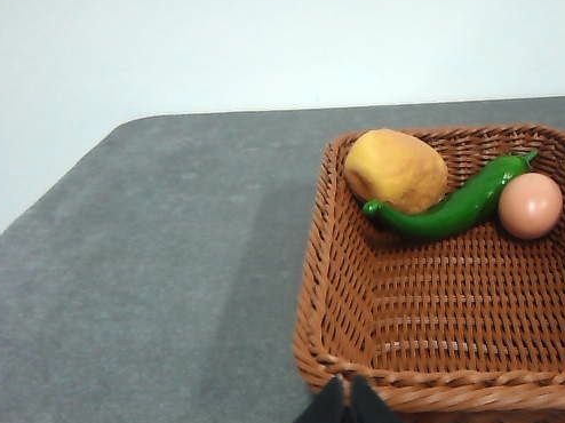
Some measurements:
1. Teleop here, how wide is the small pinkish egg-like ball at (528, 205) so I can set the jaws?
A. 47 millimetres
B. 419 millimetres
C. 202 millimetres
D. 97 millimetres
A
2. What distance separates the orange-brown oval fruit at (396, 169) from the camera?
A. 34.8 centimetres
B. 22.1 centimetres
A
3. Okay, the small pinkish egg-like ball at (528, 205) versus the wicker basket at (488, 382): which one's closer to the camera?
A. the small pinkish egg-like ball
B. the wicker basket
B
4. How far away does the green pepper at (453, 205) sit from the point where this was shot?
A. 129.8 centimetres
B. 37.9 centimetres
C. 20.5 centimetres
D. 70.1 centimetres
B
